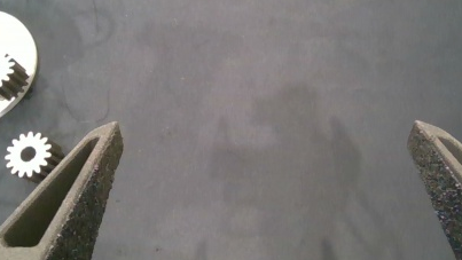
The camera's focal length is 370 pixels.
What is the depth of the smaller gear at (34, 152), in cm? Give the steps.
Physical span ~ 4.0 cm
Edge pixels: (19, 175), (46, 137)
Span in pixels = sqrt((46 - 19)**2 + (175 - 137)**2) = 47 px
Depth = focal length * physical span / span in pixels = 370 * 4.0 / 47 = 31.5 cm
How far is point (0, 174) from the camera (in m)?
0.354
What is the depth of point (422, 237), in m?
0.313
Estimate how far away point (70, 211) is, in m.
0.086
